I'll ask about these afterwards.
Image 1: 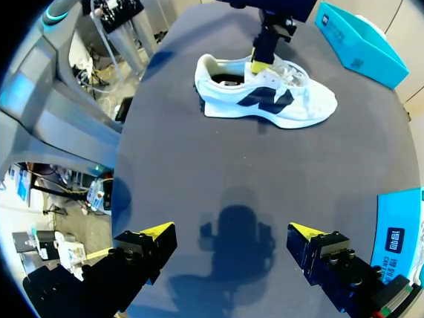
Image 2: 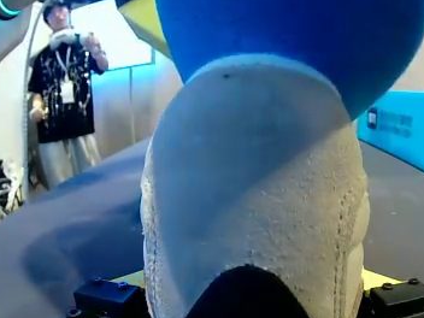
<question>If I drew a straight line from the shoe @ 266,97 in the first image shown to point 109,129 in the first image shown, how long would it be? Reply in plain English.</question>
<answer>Straight-line distance, the shoe @ 266,97 in the first image shown to point 109,129 in the first image shown: 67.2 cm.</answer>
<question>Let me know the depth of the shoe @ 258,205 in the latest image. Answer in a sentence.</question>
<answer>Seen from the camera, the shoe @ 258,205 in the latest image lies at a depth of 5.8 cm.</answer>
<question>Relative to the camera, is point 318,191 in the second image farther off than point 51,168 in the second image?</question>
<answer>No</answer>
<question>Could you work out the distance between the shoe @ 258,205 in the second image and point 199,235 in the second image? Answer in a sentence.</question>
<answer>A string stretched from the shoe @ 258,205 in the second image to point 199,235 in the second image would measure 1.7 cm.</answer>
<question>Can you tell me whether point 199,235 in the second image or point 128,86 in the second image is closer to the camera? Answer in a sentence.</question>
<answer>For point 199,235 in the second image versus point 128,86 in the second image, closer to the camera is point 199,235 in the second image.</answer>
